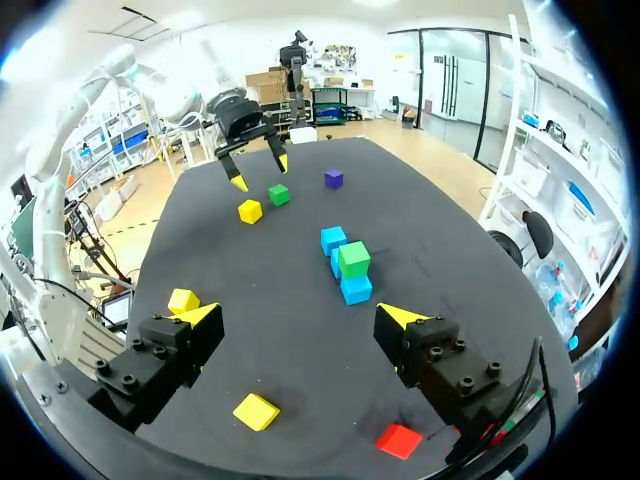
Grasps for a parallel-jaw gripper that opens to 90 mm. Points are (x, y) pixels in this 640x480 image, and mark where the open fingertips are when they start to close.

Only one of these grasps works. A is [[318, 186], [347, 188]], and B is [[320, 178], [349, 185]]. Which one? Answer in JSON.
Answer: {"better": "B", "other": "slips"}

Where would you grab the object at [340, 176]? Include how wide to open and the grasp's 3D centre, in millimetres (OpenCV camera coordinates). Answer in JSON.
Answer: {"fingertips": [[320, 181], [347, 183]], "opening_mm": 62, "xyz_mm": [62, -114, 462]}

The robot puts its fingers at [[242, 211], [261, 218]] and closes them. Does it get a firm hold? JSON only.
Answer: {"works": true}

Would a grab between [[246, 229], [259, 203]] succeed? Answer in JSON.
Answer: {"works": true}

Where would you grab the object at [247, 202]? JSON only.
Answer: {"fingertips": [[238, 216], [265, 213]]}

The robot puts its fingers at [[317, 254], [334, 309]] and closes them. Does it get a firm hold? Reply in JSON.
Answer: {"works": false, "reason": "misses"}

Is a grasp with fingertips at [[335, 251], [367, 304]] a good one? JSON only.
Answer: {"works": true}

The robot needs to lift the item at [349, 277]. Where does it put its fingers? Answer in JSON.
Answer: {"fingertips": [[333, 280], [373, 270]]}

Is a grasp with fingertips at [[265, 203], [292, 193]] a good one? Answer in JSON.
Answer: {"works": true}

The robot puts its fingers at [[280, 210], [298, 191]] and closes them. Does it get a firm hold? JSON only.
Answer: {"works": false, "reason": "slips"}

